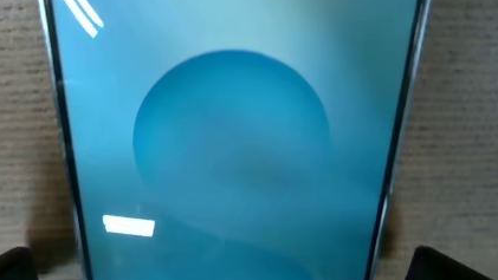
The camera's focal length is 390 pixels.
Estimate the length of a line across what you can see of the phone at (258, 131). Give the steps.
Real span ≈ 7.3 cm
Edge pixels: (62, 131), (400, 131)
Span in pixels = 400 − 62 = 338 px
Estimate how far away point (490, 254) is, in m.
0.104
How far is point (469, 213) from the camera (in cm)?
9.9
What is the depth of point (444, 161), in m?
0.093
